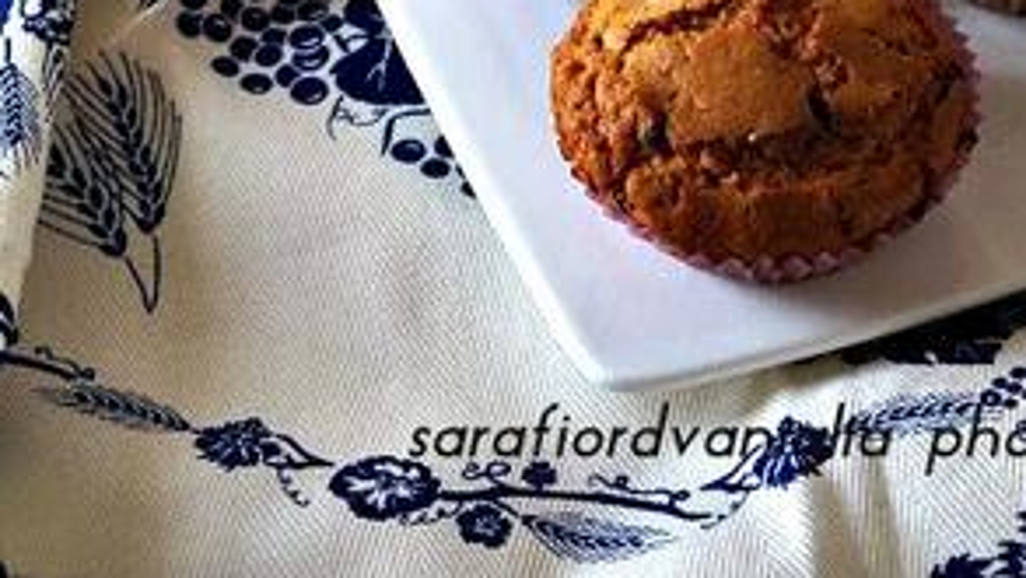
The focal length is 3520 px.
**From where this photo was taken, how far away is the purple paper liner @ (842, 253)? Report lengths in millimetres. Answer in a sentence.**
The camera sees the purple paper liner @ (842, 253) at a depth of 580 mm.

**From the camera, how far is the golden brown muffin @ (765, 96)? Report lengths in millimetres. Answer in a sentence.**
The estimated depth of the golden brown muffin @ (765, 96) from the camera is 578 mm.

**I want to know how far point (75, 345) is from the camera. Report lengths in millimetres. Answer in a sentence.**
From the viewpoint of this photo, point (75, 345) is 582 mm away.

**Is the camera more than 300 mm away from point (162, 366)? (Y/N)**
Y.

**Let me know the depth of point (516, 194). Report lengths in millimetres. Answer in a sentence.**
The z-distance from the camera to point (516, 194) is 597 mm.

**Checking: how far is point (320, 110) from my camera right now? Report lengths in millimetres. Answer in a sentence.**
The range from the camera to point (320, 110) is 622 mm.

